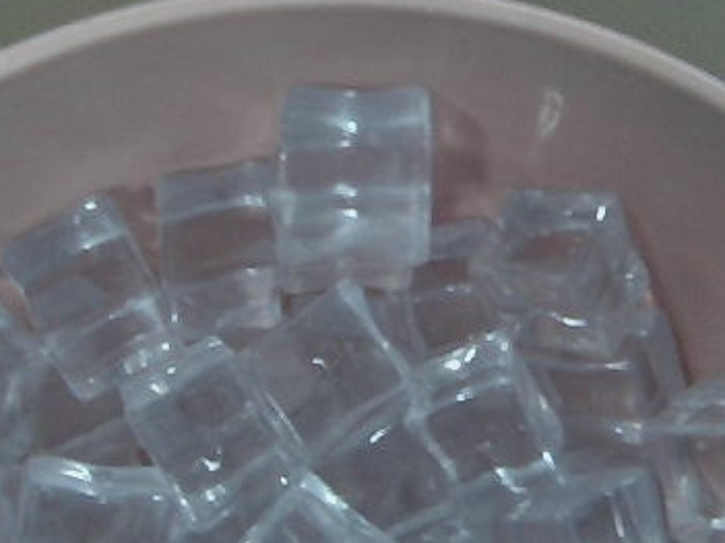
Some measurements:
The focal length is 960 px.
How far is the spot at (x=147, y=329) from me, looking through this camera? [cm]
~16.0 centimeters.

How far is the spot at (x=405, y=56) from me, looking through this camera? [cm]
~13.4 centimeters.

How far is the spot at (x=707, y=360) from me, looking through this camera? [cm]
~16.9 centimeters.

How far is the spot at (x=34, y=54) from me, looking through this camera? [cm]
~11.8 centimeters.

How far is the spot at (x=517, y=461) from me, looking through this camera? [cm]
~16.5 centimeters.

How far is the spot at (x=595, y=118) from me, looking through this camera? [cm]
~13.8 centimeters.

